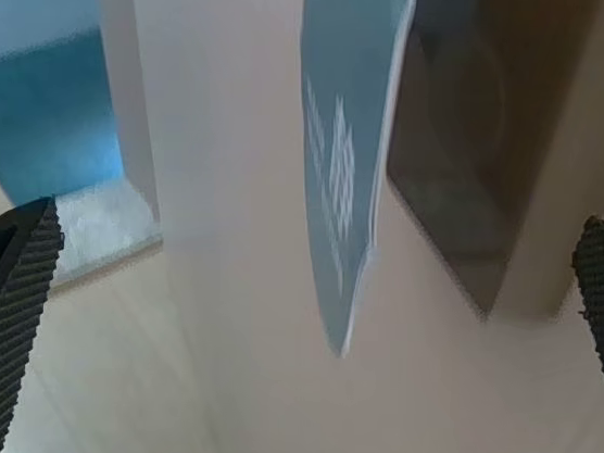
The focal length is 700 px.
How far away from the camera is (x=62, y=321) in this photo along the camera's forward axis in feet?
4.11

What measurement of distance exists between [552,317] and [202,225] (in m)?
0.66

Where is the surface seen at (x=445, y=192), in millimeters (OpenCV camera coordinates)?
(40, -9, 201)

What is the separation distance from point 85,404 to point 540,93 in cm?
110.4

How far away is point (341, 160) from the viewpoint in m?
0.15

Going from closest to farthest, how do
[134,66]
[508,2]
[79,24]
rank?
[508,2] → [134,66] → [79,24]

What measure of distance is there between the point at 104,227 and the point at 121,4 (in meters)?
0.47

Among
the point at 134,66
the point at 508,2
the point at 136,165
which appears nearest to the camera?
the point at 508,2

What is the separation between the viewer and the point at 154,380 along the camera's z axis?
1.16 m

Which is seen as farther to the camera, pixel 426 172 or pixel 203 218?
pixel 203 218

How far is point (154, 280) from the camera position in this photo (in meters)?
1.33

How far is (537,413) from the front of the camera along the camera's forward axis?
21.5 centimetres

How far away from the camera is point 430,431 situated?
297 mm

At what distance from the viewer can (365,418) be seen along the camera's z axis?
1.242 feet

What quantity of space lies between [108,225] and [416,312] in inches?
47.73

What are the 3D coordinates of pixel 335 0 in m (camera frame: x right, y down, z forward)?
(0.007, -0.049, 0.155)

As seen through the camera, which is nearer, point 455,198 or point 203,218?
point 455,198

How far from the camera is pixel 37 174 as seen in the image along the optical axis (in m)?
1.55

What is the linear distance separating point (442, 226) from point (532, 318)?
3.6cm

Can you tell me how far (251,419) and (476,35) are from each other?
0.63 meters

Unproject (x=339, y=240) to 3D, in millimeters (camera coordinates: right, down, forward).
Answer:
(8, 3, 161)

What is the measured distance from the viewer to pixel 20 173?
1546mm

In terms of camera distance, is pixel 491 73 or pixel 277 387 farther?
pixel 277 387
